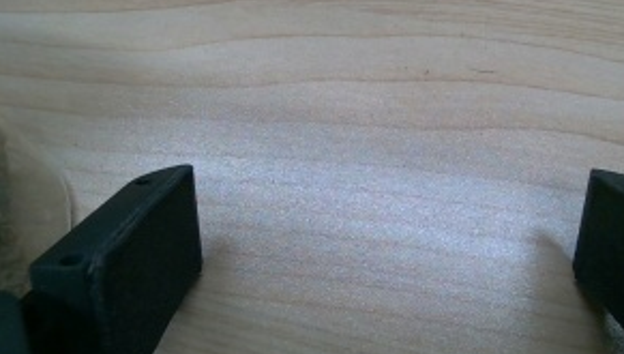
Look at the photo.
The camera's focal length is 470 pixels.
[request] Can you tell how far the surface at column 155, row 52 is from the camera (m)?
[reply] The depth is 0.132 m.
[request] So is the surface at column 333, row 50 further from the camera than 0.2 m, would you say? (Y/N)
[reply] N.
[request] How much distance separates the camera from the surface at column 515, row 26 (m)?
[reply] About 0.128 m from the camera.
[request] What depth would a depth sensor at the camera report for the surface at column 226, row 254 (m)?
[reply] 0.105 m from the camera.
[request] What depth does the camera see the surface at column 307, row 157 at (m)?
[reply] The surface at column 307, row 157 sits about 0.114 m away.
[request] What's the depth to the surface at column 264, row 95 (m)?
[reply] Close to 0.123 m.
[request] Can you measure the surface at column 155, row 52 to the surface at column 515, row 26 (m)?
[reply] roughly 0.102 m
